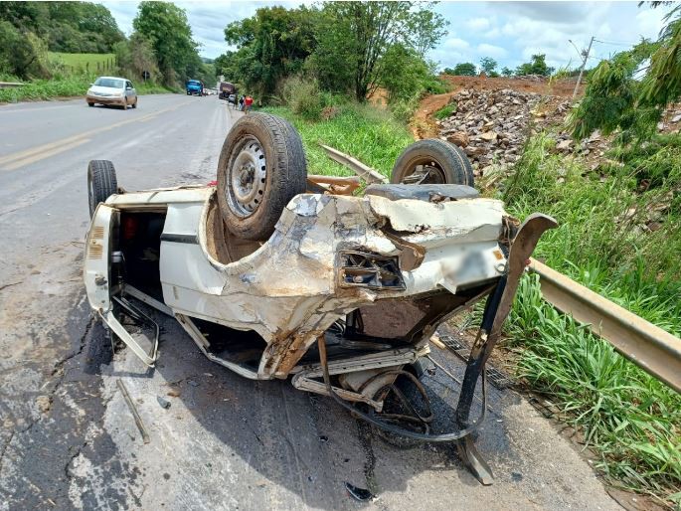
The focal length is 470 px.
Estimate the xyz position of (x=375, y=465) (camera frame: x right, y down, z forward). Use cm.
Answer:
(19, 112, 248)

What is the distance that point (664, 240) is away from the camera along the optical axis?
4344 mm

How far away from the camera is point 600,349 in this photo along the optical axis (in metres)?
3.37

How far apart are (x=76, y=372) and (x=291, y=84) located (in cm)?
2292

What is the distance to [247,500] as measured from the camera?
2.16 m

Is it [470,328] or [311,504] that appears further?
[470,328]

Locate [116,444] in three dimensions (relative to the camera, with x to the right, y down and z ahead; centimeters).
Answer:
(-113, 96, 236)

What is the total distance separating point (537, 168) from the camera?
20.5 ft

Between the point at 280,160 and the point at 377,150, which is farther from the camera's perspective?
the point at 377,150

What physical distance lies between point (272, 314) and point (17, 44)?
105 ft

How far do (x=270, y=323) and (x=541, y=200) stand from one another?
495 centimetres

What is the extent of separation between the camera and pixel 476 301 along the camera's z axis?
8.80ft

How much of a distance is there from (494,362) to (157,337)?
2.62 m

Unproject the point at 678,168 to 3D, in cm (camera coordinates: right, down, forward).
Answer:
(332, -85, 457)

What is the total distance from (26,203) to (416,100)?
59.3 ft

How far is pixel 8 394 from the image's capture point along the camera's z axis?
261 centimetres

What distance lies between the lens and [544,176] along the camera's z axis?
20.7ft

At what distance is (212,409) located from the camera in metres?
2.74

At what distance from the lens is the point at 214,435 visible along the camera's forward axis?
8.30 ft

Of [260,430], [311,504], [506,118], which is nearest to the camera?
[311,504]

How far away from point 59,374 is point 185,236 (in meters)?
1.13

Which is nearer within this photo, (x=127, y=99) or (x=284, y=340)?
(x=284, y=340)

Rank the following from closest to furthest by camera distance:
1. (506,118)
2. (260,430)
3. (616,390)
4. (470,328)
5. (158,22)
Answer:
1. (260,430)
2. (616,390)
3. (470,328)
4. (506,118)
5. (158,22)
